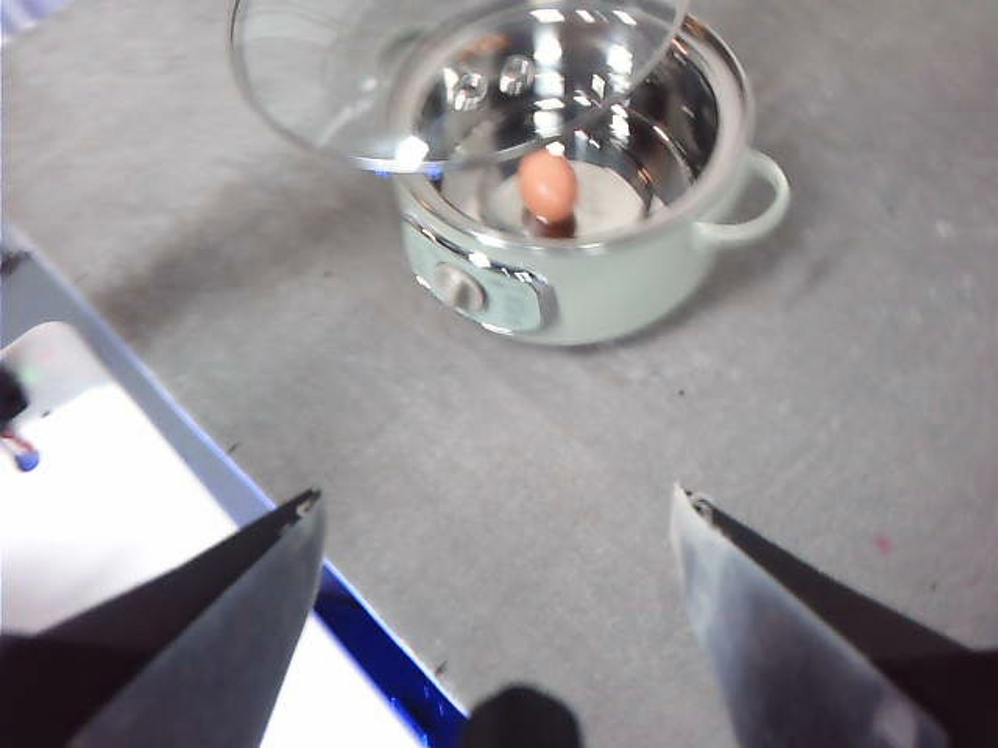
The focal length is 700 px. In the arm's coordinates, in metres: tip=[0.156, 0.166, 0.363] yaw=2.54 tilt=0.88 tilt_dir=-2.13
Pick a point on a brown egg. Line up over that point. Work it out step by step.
Brown egg: at (546, 186)
Going straight down, the gripper lands at: (535, 699)
Error right in the image ≈ 0.012 m
Error up in the image ≈ 0.320 m
Image right, in the arm's axes = (cos(yaw), sin(yaw)) = (cos(2.54), sin(2.54)) = (-0.824, 0.566)
Image up, in the arm's axes = (-sin(yaw), cos(yaw)) = (-0.566, -0.824)
Move = error right × image right + error up × image up = 0.012 × (-0.824, 0.566) + 0.320 × (-0.566, -0.824) = (-0.191, -0.257) m
Goal = tip + move = (0.156, 0.166) + (-0.191, -0.257) = (-0.035, -0.091) m
Distance to move = √((-0.191)² + (-0.257)²) = 0.320 m
Lined up before the move (within 0.02 m)? 0.320 ≥ 0.02, so no
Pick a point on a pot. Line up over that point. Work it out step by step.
Pot: at (608, 298)
Going straight down, the gripper lands at: (535, 699)
Error right in the image ≈ 0.051 m
Error up in the image ≈ 0.228 m
Image right, in the arm's axes = (cos(yaw), sin(yaw)) = (cos(2.54), sin(2.54)) = (-0.824, 0.566)
Image up, in the arm's axes = (-sin(yaw), cos(yaw)) = (-0.566, -0.824)
Move = error right × image right + error up × image up = 0.051 × (-0.824, 0.566) + 0.228 × (-0.566, -0.824) = (-0.171, -0.159) m
Goal = tip + move = (0.156, 0.166) + (-0.171, -0.159) = (-0.015, 0.007) m
Distance to move = √((-0.171)² + (-0.159)²) = 0.233 m
Lined up before the move (within 0.02 m)? 0.233 ≥ 0.02, so no
